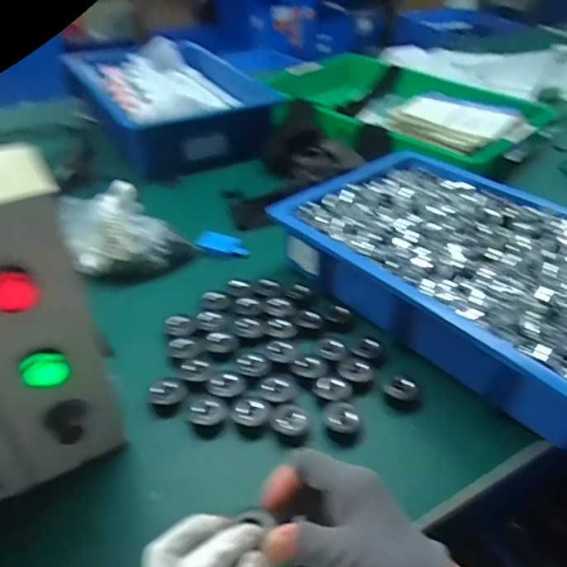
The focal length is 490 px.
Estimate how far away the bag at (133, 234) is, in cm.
67.4
